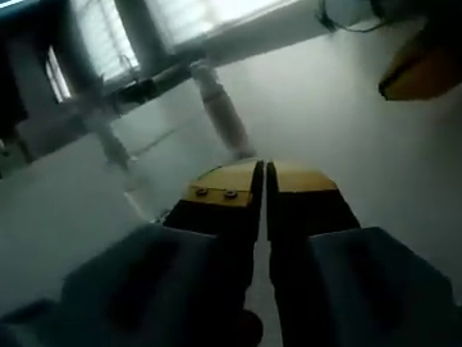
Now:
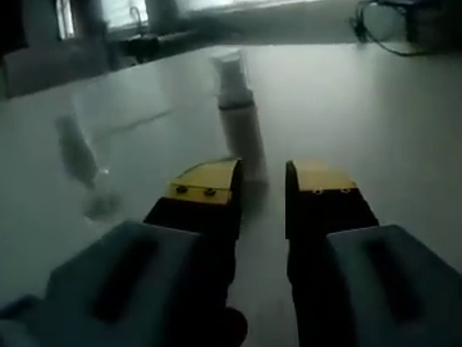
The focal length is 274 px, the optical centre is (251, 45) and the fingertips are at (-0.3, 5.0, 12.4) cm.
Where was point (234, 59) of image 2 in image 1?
[204, 66]
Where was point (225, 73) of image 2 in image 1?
[200, 76]
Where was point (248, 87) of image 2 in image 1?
[218, 82]
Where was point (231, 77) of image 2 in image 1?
[203, 78]
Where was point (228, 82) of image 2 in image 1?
[204, 87]
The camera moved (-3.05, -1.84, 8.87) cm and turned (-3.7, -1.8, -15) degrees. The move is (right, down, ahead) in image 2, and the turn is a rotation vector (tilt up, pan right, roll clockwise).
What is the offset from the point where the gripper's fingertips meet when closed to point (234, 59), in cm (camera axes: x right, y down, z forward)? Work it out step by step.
Same point in image 1: (204, 66)
Lens distortion: small
Without the rotation = (204, 66) rotated by (3.7, 1.8, 15) degrees = (211, 37)
Shift in x = 211 - 234 = -23 px
Pixels from centre = 211 - 251 = -40 px
Depth = (focal length * move right - pixels from centre * move ahead) / shift = (274 * (-3.05) - (-40) * 8.87) / (-23) = (-835.7 - (-354.8)) / (-23) = -480.9 / (-23) = 20.9 cm
Right of the camera = (x - centre x) * depth / focal length = (234 - 251) * 20.9 / 274 = -1.3 cm
Down from the camera = (y - centre y) * depth / focal length = (59 - 45) * 20.9 / 274 = 1.1 cm
Offset = (right, down, depth) - fingertips = (-1.3, 1.1, 20.9) - (-0.3, 5.0, 12.4) = (-1.0, -3.9, 8.5) cm
Between the fingers? no
